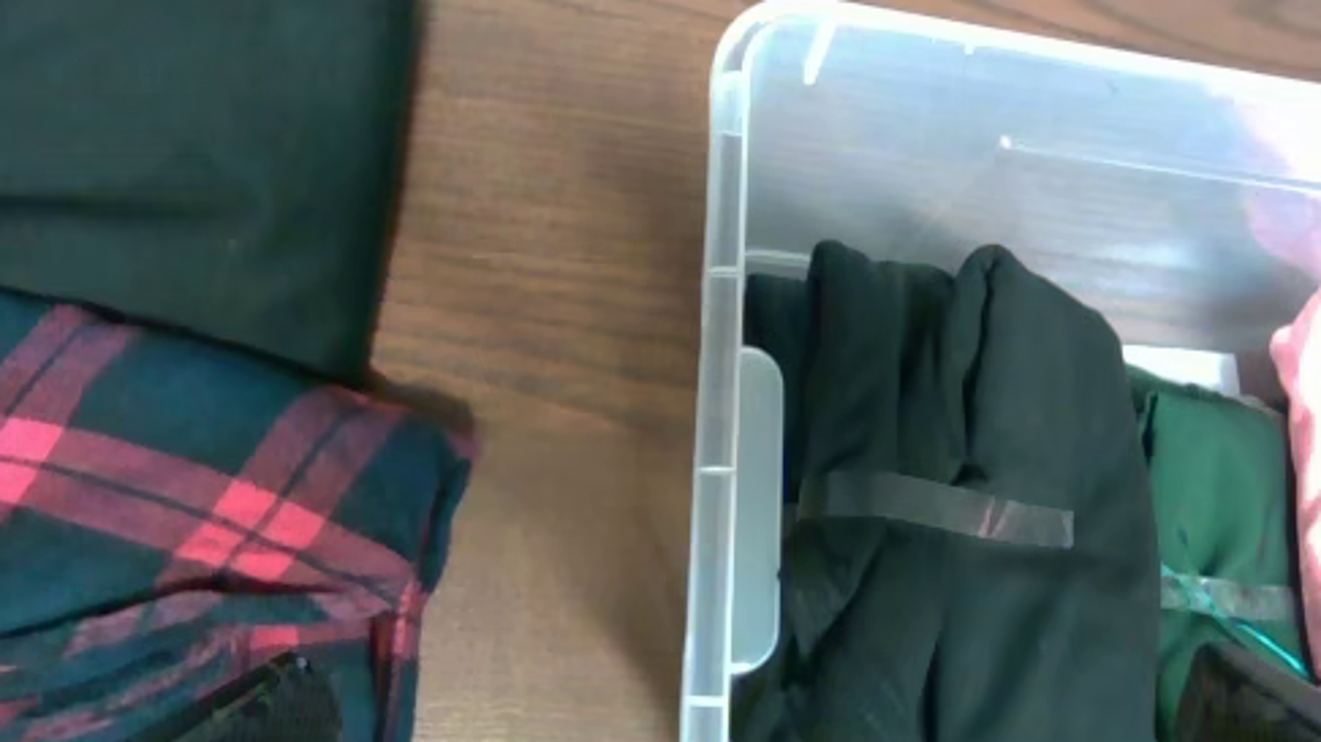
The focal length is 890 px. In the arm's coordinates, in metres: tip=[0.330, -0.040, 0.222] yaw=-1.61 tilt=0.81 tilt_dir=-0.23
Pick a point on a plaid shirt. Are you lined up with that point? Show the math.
Plaid shirt: pixel (110, 544)
Where the gripper would land if it went straight down: (606, 686)
Error right in the image ≈ -0.146 m
Error up in the image ≈ 0.035 m
Image right, in the arm's axes = (cos(yaw), sin(yaw)) = (cos(-1.61), sin(-1.61)) = (-0.039, -0.999)
Image up, in the arm's axes = (-sin(yaw), cos(yaw)) = (0.999, -0.039)
Move = error right × image right + error up × image up = -0.146 × (-0.039, -0.999) + 0.035 × (0.999, -0.039) = (0.041, 0.144) m
Goal = tip + move = (0.330, -0.040) + (0.041, 0.144) = (0.371, 0.104) m
Length of the move = √(0.041² + 0.144²) = 0.150 m
Lined up (within 0.02 m)? 0.150 ≥ 0.02, so no
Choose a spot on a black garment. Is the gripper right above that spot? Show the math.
Black garment: pixel (137, 80)
Where the gripper would land if it went straight down: (606, 686)
Error right in the image ≈ -0.172 m
Error up in the image ≈ 0.188 m
Image right, in the arm's axes = (cos(yaw), sin(yaw)) = (cos(-1.61), sin(-1.61)) = (-0.039, -0.999)
Image up, in the arm's axes = (-sin(yaw), cos(yaw)) = (0.999, -0.039)
Move = error right × image right + error up × image up = -0.172 × (-0.039, -0.999) + 0.188 × (0.999, -0.039) = (0.195, 0.164) m
Goal = tip + move = (0.330, -0.040) + (0.195, 0.164) = (0.525, 0.124) m
Length of the move = √(0.195² + 0.164²) = 0.255 m
Lined up (within 0.02 m)? 0.255 ≥ 0.02, so no
